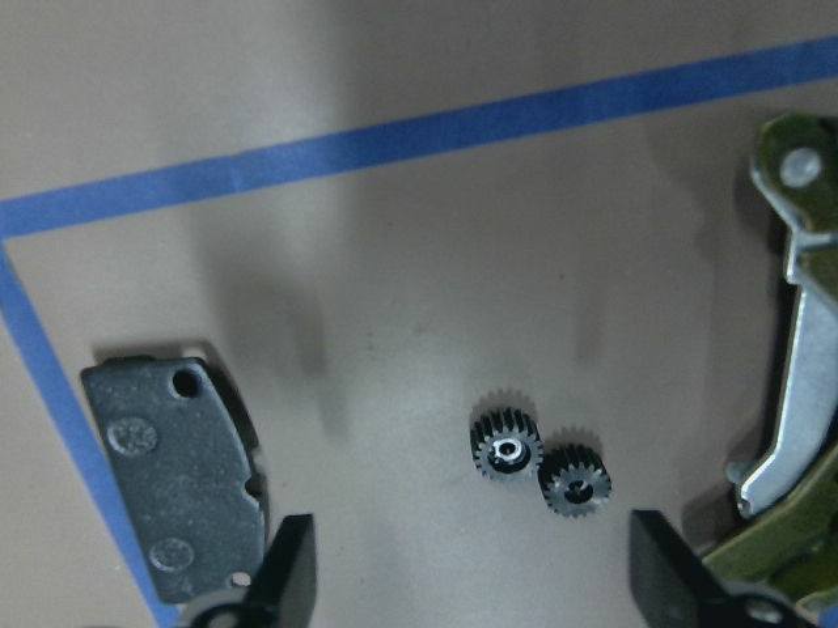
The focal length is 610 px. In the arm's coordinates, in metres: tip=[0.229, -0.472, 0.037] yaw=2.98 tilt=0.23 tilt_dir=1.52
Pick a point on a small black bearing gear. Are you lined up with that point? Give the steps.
Small black bearing gear: pixel (507, 450)
Going straight down, the gripper lands at: (458, 456)
Gap right in the picture ≈ 0.014 m
Gap up in the picture ≈ 0.005 m
Picture right, in the arm's axes = (cos(yaw), sin(yaw)) = (cos(2.98), sin(2.98)) = (-0.987, 0.161)
Picture up, in the arm's axes = (-sin(yaw), cos(yaw)) = (-0.161, -0.987)
Move = gap right * picture right + gap up * picture up = 0.014 * (-0.987, 0.161) + 0.005 * (-0.161, -0.987) = (-0.015, -0.003) m
Goal = tip + move = (0.229, -0.472) + (-0.015, -0.003) = (0.214, -0.475) m
Length of the move = sqrt((-0.015)^2 + (-0.003)^2) = 0.015 m
Lined up (within 0.02 m)? 0.015 < 0.02, so yes
